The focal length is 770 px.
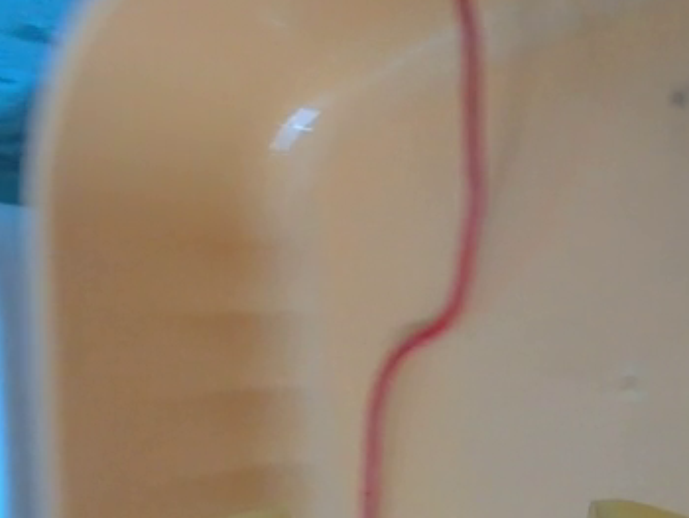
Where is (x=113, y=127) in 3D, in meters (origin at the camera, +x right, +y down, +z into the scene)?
(-0.059, -0.034, 0.206)

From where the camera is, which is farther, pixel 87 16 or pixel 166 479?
pixel 166 479

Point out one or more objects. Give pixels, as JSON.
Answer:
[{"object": "red cable", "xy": [469, 132]}]

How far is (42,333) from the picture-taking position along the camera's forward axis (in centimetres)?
19.9

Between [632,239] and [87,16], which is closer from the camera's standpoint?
[632,239]

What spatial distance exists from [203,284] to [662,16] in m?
0.14

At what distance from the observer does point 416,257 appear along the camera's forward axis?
197 mm

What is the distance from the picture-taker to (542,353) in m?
0.17

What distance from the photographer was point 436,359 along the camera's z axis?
0.630 feet

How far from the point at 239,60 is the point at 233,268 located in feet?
0.20

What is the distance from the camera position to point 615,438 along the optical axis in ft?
0.52

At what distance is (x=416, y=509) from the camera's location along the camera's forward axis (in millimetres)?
195

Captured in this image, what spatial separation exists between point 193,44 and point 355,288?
75mm

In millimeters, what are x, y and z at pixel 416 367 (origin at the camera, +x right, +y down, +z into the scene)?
(19, 28, 196)

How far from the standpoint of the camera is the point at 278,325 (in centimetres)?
22.8

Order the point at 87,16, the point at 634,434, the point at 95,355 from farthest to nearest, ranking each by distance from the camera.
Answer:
1. the point at 95,355
2. the point at 87,16
3. the point at 634,434

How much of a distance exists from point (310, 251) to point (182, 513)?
0.08 m

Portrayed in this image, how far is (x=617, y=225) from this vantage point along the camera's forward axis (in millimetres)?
157
